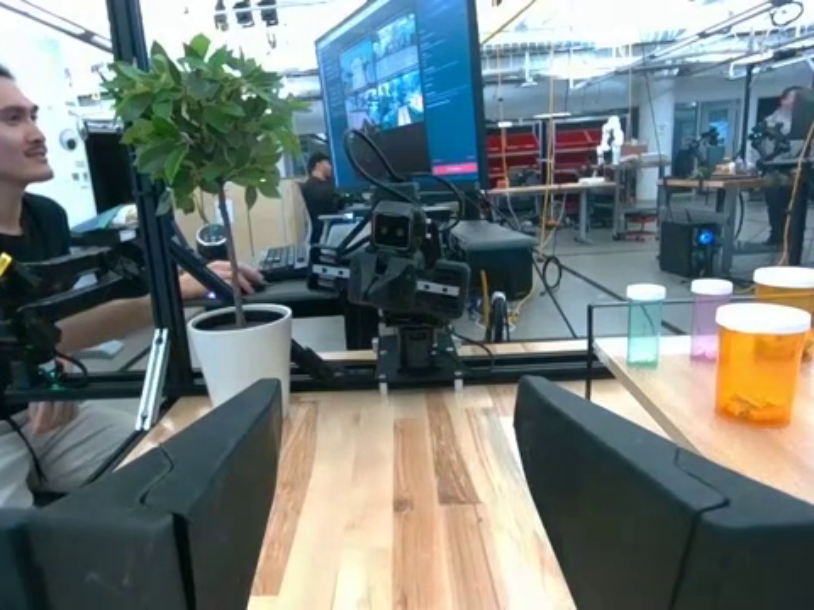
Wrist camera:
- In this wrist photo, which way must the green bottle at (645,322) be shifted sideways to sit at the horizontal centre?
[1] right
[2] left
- 2
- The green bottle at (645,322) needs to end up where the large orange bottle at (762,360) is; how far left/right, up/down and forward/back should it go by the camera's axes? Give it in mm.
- 7 mm right, 19 mm down and 113 mm back
